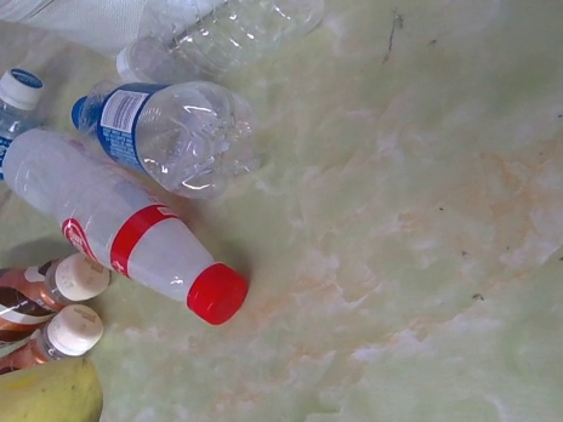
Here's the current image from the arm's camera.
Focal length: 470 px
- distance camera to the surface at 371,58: 24.1 cm
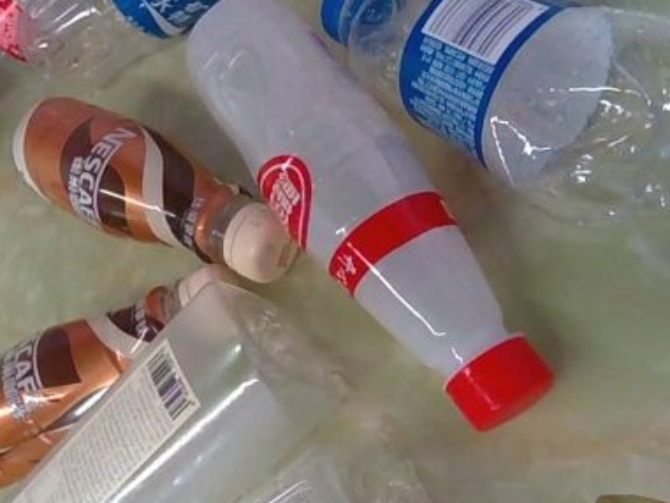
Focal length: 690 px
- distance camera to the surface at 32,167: 33.2 cm
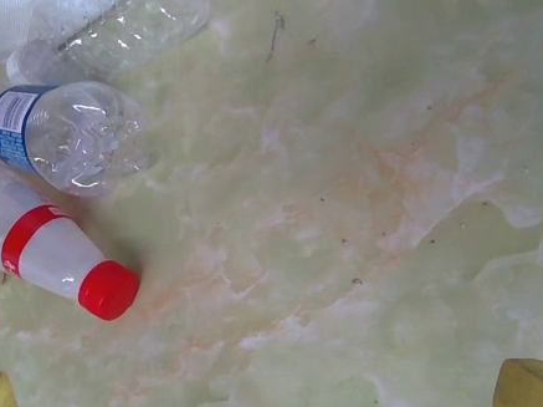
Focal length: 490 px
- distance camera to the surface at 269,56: 25.9 cm
